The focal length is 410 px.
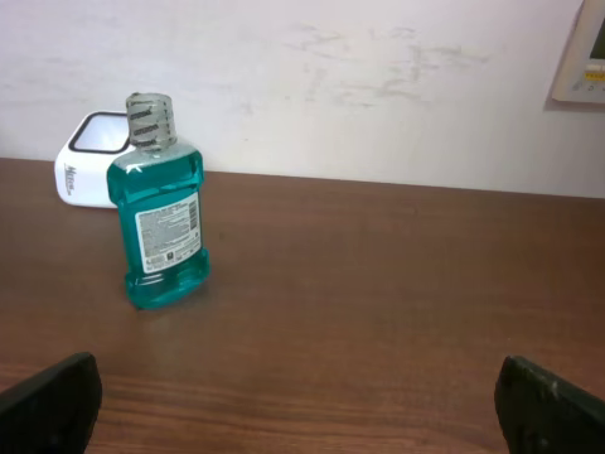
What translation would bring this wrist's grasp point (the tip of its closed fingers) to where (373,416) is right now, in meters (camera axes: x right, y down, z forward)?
(0.050, 0.094, 0.182)

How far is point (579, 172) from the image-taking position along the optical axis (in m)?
0.634

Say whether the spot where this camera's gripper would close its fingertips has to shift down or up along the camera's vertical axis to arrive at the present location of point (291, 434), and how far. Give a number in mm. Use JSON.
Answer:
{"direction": "down", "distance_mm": 99}

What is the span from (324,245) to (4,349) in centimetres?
30.8

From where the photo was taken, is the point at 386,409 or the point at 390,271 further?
the point at 390,271

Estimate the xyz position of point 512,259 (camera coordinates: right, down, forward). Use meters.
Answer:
(0.238, 0.036, 0.466)

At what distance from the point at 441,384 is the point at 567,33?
0.505 m

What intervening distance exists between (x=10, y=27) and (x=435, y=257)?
0.629 meters

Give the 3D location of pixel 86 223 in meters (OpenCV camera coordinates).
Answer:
(-0.253, -0.004, 0.473)

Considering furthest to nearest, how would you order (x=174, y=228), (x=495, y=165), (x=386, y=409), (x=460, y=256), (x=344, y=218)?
(x=495, y=165), (x=344, y=218), (x=460, y=256), (x=174, y=228), (x=386, y=409)

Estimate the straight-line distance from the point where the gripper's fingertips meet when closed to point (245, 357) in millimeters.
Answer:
233

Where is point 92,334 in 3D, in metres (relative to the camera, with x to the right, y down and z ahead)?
(-0.168, 0.086, 0.324)

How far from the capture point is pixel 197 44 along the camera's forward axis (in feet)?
1.806

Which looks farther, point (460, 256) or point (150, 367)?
point (460, 256)

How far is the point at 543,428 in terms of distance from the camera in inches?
3.08

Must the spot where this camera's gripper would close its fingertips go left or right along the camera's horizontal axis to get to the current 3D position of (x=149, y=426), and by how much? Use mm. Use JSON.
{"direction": "left", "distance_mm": 97}

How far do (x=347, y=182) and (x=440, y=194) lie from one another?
13.9 centimetres

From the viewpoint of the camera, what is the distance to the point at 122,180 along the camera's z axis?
11.48 inches

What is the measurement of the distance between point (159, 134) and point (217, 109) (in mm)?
309

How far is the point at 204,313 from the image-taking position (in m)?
0.354

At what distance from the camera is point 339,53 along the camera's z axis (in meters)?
0.554

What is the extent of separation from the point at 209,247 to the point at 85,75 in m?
0.340

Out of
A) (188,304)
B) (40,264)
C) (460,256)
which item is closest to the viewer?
(188,304)

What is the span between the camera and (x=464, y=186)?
64.8cm

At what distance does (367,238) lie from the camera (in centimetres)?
48.4

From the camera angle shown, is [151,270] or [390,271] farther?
[390,271]

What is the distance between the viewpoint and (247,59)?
0.559 metres
